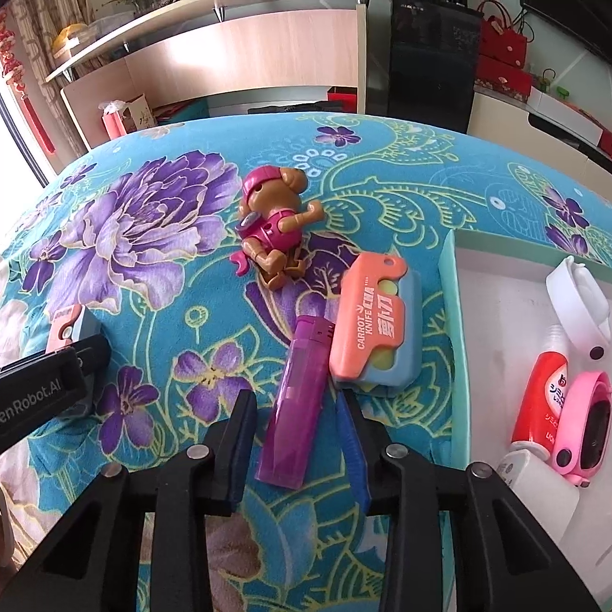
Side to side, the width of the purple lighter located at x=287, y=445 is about 2 cm.
